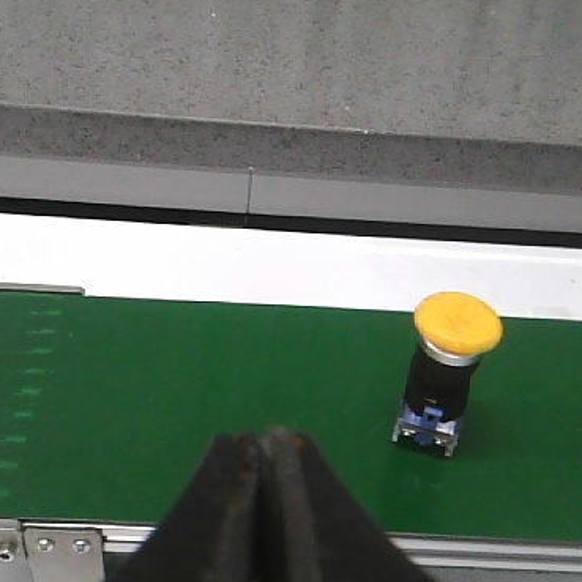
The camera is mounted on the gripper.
[request] To hold on to the yellow button at pixel [458, 322] with a single half-width crop, which side should I cut away, left or right?
(a) left
(b) right
[reply] a
[request] To move the yellow button at pixel [458, 322] away from the middle of the image, do I slide it right or left?
(a) left
(b) right
[reply] b
